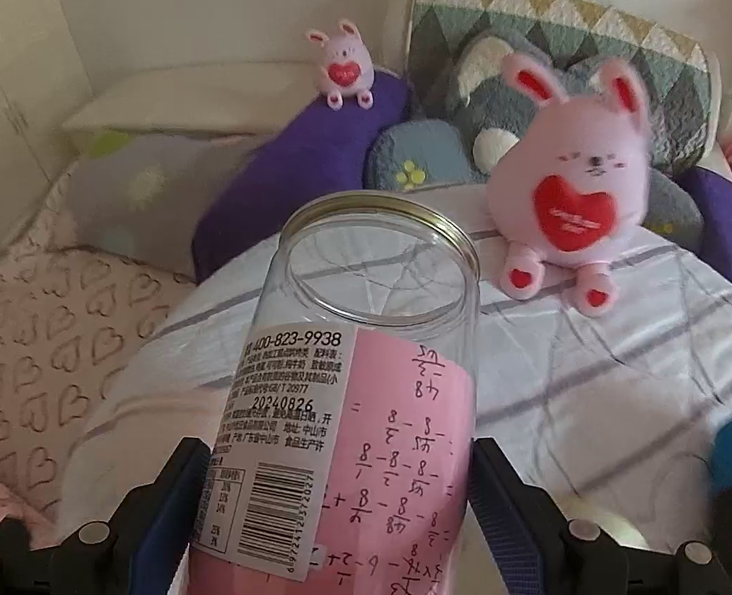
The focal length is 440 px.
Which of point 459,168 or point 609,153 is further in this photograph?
point 459,168

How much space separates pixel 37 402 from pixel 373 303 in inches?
36.62

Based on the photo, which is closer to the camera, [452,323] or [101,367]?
[452,323]

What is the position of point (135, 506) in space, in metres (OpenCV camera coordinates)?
(-0.047, 0.042, 0.073)

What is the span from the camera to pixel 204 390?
241 millimetres

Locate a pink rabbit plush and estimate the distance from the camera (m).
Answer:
(577,188), 0.245 m

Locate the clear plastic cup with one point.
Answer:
(344,472)

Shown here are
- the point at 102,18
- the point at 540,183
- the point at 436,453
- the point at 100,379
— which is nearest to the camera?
the point at 436,453

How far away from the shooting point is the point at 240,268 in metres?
0.308

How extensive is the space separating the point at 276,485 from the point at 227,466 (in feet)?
0.047

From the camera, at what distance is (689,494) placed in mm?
188

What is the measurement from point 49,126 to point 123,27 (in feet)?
1.714

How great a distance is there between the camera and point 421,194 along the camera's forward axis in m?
0.354

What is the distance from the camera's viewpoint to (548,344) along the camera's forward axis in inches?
10.19

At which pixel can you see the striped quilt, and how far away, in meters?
(591, 388), 0.238 meters

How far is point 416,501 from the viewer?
0.261 feet

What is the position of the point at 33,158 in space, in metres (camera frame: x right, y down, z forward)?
(-1.334, -0.611, 1.338)

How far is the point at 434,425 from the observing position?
0.090 meters

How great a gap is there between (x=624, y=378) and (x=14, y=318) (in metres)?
1.220

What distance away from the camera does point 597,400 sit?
0.232m
